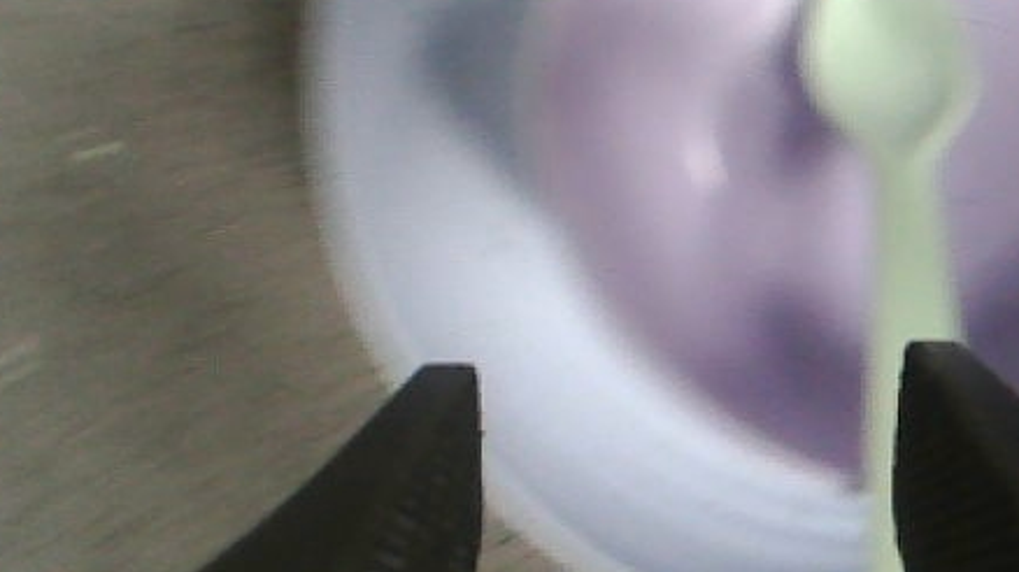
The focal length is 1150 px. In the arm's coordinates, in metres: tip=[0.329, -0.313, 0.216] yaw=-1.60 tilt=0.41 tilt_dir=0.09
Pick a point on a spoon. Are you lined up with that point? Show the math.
Spoon: at (887, 66)
Where the gripper would land: (699, 300)
Gap right in the picture: about 0.039 m
Gap up in the picture: about 0.049 m
Picture right, in the arm's axes = (cos(yaw), sin(yaw)) = (cos(-1.60), sin(-1.60)) = (-0.029, -1.000)
Picture up, in the arm's axes = (-sin(yaw), cos(yaw)) = (1.000, -0.029)
Move = gap right * picture right + gap up * picture up = 0.039 * (-0.029, -1.000) + 0.049 * (1.000, -0.029) = (0.048, -0.040) m
New position = tip + move = (0.329, -0.313) + (0.048, -0.040) = (0.377, -0.353) m
Length of the move = sqrt(0.048^2 + (-0.040)^2) = 0.062 m
Lined up (within 0.02 m)? 0.062 >= 0.02, so no
